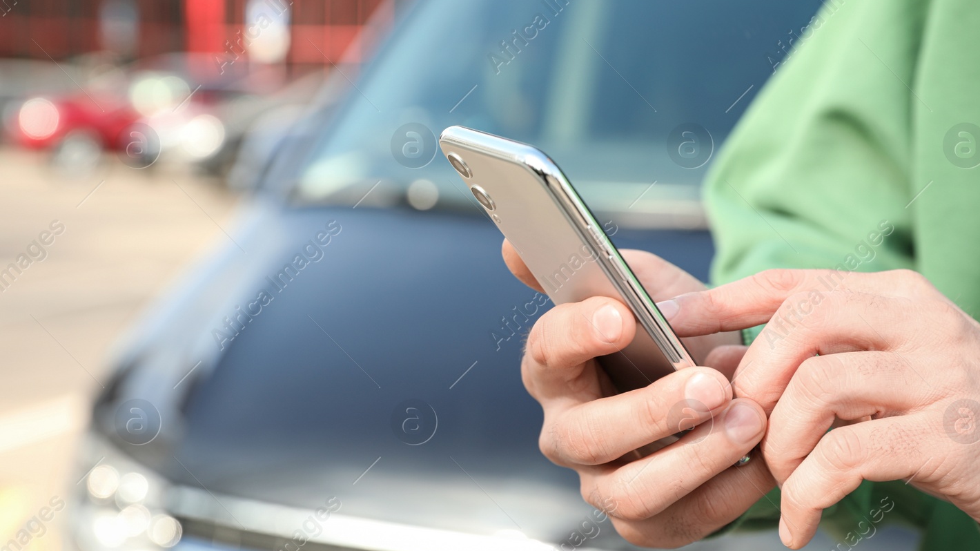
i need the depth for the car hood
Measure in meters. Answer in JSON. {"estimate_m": 2.41}
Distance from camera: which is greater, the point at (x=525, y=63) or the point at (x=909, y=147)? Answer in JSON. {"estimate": "point at (x=525, y=63)"}
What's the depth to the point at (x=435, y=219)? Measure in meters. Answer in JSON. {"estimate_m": 2.84}
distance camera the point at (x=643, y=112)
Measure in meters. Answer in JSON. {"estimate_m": 3.09}
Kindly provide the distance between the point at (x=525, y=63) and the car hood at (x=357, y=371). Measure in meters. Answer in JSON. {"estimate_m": 1.15}
